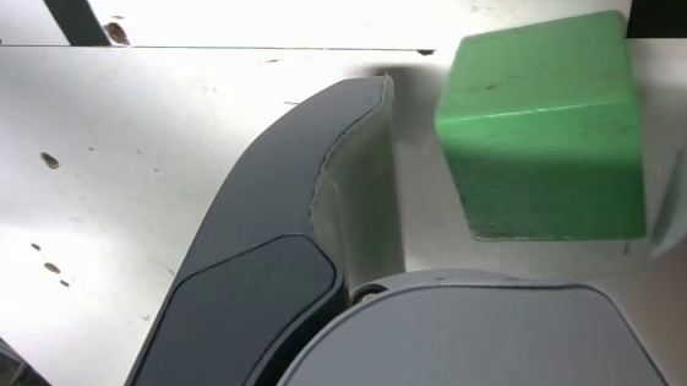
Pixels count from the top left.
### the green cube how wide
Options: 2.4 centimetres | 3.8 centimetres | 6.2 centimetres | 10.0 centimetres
3.8 centimetres

